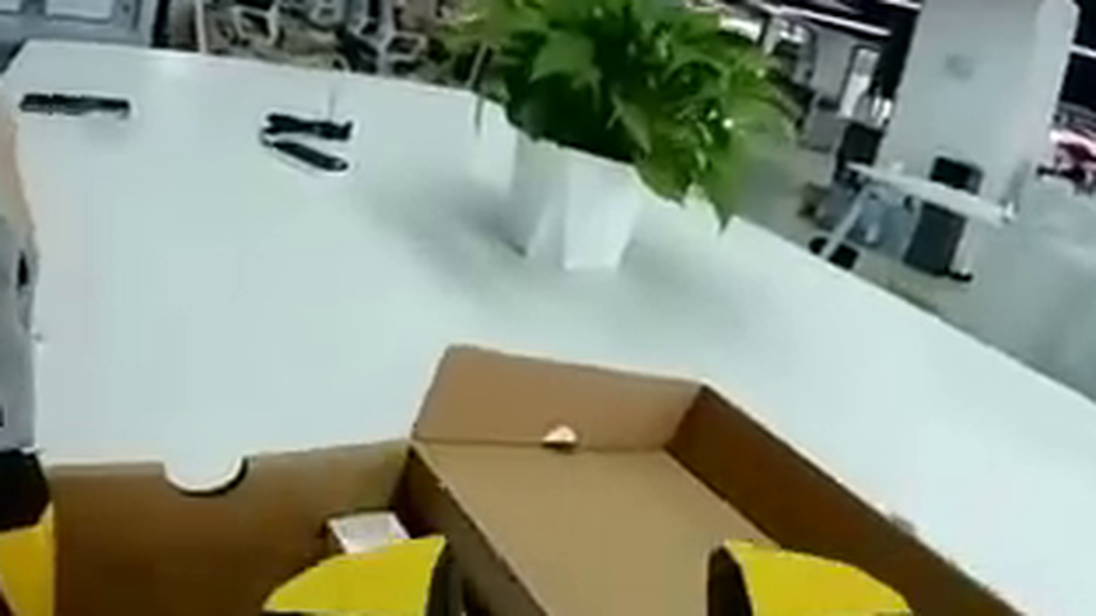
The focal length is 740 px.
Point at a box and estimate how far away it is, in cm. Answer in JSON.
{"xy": [583, 484], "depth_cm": 27.9}
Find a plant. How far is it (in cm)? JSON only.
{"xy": [614, 71], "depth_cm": 68.4}
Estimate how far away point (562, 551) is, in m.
0.225
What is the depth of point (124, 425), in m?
0.331
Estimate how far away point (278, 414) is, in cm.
39.1
